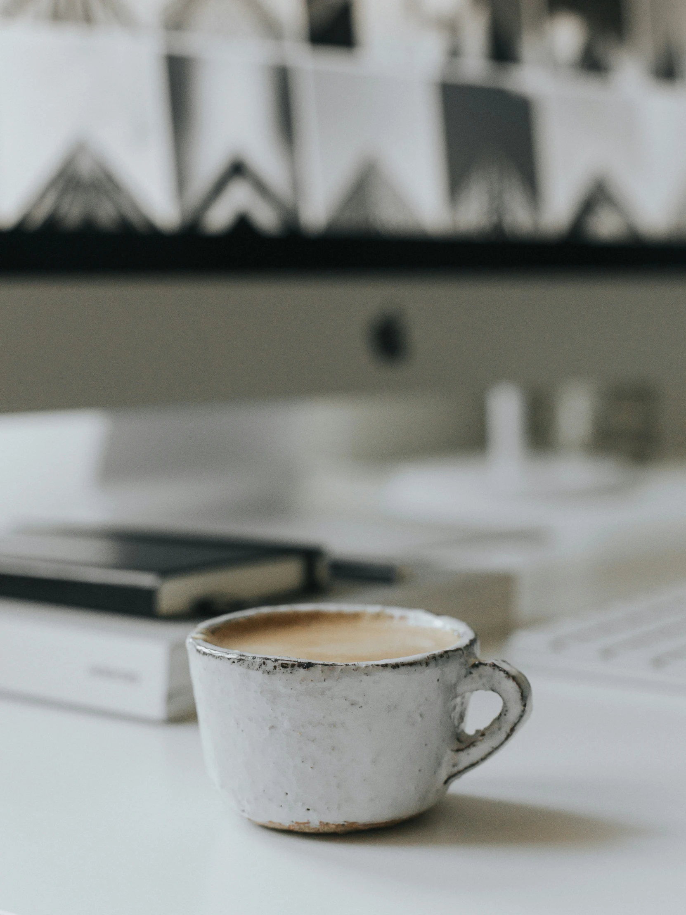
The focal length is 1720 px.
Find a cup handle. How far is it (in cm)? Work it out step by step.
Location: (500, 723)
Edge pixels: (448, 784), (510, 665)
Size in pixels = √((510 - 448)² + (784 - 665)²) = 134 px
Real size ≈ 4.0 cm
Depth = focal length · real size / size in pixels = 1720 · 4.0 / 134 = 51.3 cm
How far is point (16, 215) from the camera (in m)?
0.726
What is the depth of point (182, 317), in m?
0.796
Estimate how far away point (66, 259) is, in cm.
74.7
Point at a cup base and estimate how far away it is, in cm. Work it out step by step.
Location: (330, 825)
Edge pixels: (253, 822), (414, 814)
Size in pixels = √((414 - 253)² + (822 - 814)²) = 161 px
Real size ≈ 4.7 cm
Depth = focal length · real size / size in pixels = 1720 · 4.7 / 161 = 50.2 cm
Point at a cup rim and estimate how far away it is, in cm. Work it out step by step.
Location: (329, 607)
Edge pixels: (187, 640), (475, 634)
Size in pixels = √((475 - 187)² + (640 - 634)²) = 288 px
Real size ≈ 8.8 cm
Depth = focal length · real size / size in pixels = 1720 · 8.8 / 288 = 52.6 cm
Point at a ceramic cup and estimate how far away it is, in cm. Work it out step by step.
Location: (346, 725)
Edge pixels: (203, 736), (527, 714)
Size in pixels = √((527 - 203)² + (736 - 714)²) = 325 px
Real size ≈ 9.4 cm
Depth = focal length · real size / size in pixels = 1720 · 9.4 / 325 = 49.7 cm
